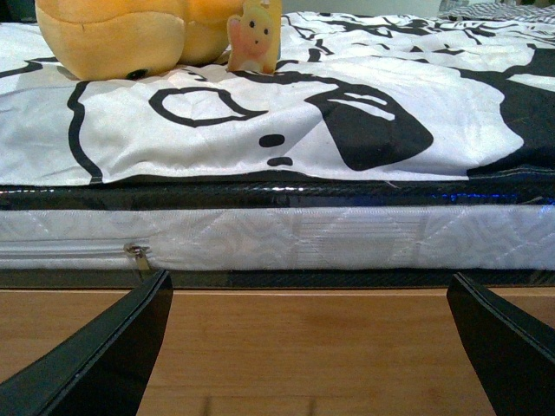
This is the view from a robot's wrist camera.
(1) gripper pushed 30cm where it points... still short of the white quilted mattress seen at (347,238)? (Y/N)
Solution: N
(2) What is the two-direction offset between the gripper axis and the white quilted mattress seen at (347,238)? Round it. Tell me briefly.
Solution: Go 4cm right and 6cm down.
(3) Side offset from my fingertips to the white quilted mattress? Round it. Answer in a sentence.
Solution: Measured left/right from the fingertips, the white quilted mattress sits 4cm right.
